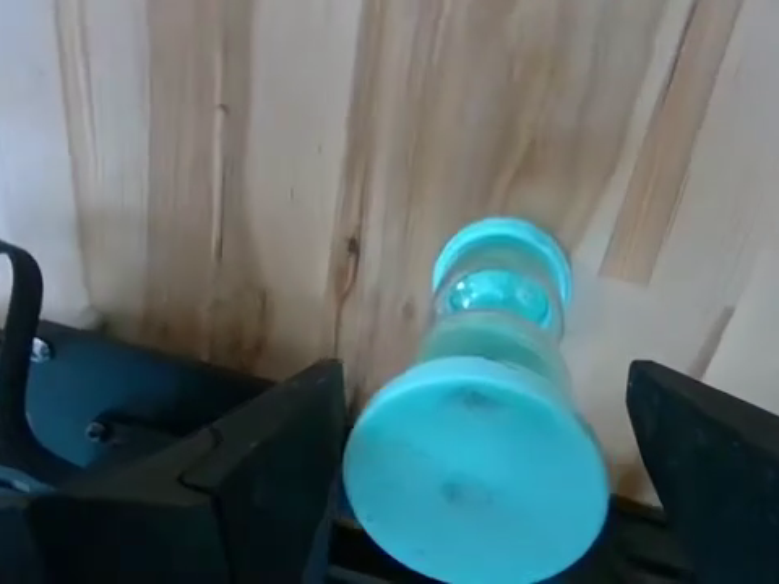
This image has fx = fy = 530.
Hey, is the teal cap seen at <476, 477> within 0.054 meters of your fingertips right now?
yes

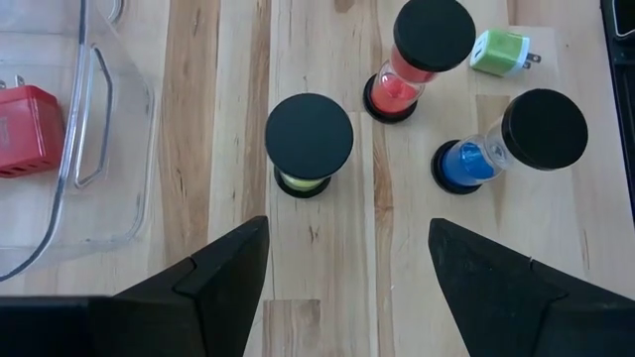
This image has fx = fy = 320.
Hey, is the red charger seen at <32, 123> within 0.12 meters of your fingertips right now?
no

